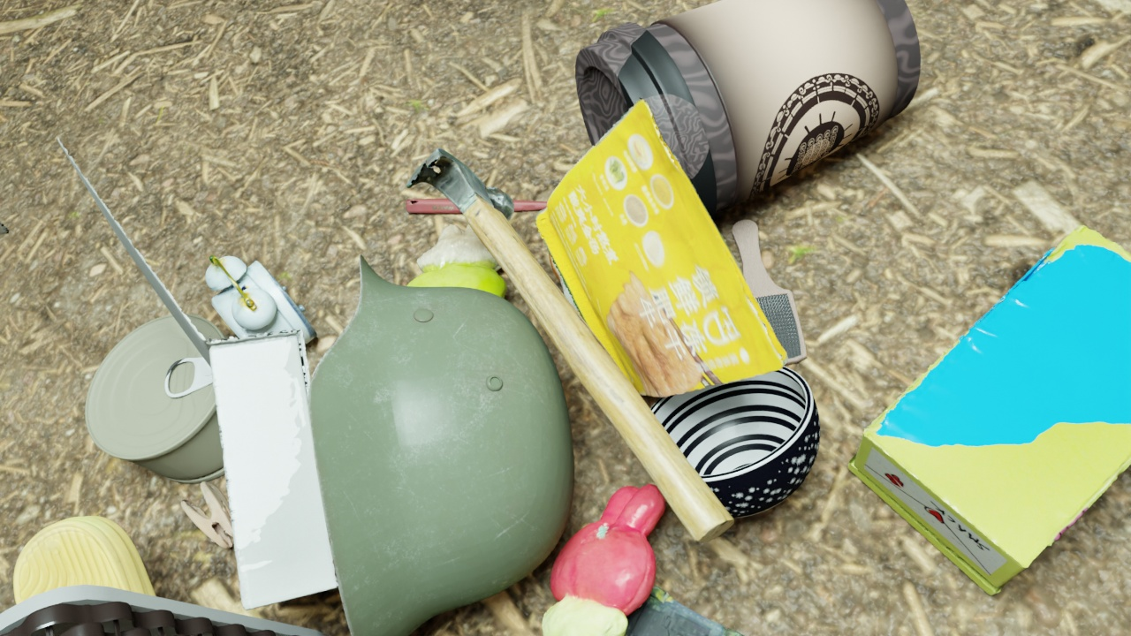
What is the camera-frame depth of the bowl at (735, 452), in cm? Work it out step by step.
Edges: (665, 430), (812, 393)
Real size parallel to the image plane ≈ 10.3 cm
Size in the image = sqrt((812 - 665)^2 + (430 - 393)^2) = 152 px
Focal length ≈ 810 px
Depth = focal length * real size / size in the image = 810 * 10.3 / 152 = 54.9 cm
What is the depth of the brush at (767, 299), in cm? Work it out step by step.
Edges: (736, 222), (804, 359)
Real size parallel to the image plane ≈ 12.1 cm
Size in the image = sqrt((804 - 736)^2 + (359 - 222)^2) = 153 px
Depth = focal length * real size / size in the image = 810 * 12.1 / 153 = 64.1 cm
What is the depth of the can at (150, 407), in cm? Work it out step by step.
Edges: (170, 315), (171, 479)
Real size parallel to the image plane ≈ 13.8 cm
Size in the image = sqrt((171 - 170)^2 + (479 - 315)^2) = 164 px
Depth = focal length * real size / size in the image = 810 * 13.8 / 164 = 68.2 cm
